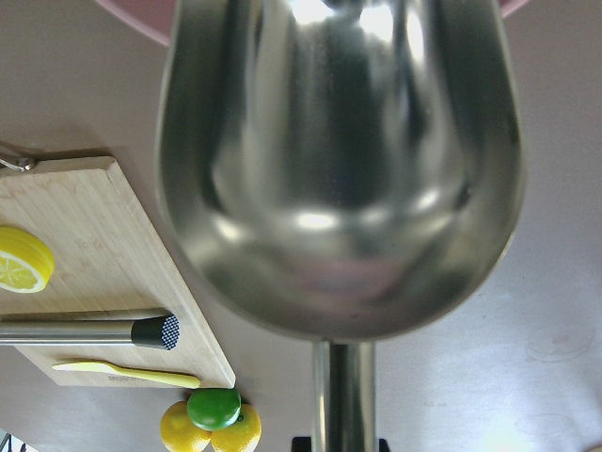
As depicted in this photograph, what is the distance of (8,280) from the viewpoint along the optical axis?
1.181 feet

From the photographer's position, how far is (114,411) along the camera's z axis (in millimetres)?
642

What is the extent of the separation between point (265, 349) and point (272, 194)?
1.161ft

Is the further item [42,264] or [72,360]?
[72,360]

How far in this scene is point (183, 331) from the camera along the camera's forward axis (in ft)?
1.422

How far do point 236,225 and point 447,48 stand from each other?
8.7 cm

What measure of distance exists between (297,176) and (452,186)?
7.2 cm

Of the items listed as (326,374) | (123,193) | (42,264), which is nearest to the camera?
(326,374)

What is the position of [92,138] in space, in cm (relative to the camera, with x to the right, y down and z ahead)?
(-14.3, -5.8, 29.7)

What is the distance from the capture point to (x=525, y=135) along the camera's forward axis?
26.6 cm

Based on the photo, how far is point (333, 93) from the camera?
15.9 cm

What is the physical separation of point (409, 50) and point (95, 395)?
0.628 meters

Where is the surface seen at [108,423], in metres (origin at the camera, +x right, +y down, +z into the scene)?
(-0.303, 0.311, 0.679)

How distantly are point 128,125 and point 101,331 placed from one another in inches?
8.63

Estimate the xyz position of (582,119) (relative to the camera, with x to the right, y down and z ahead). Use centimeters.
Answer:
(16.5, -6.2, 25.6)

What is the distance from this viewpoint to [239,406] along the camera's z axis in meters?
0.522

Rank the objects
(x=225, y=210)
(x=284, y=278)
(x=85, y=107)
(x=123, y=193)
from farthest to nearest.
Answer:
(x=123, y=193), (x=85, y=107), (x=284, y=278), (x=225, y=210)

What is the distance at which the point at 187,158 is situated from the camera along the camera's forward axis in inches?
5.64

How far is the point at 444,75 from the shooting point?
0.143m

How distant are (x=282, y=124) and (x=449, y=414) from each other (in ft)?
1.709

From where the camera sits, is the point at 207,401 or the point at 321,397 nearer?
the point at 321,397

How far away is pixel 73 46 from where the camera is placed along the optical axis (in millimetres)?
252

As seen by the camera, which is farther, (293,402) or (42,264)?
(293,402)
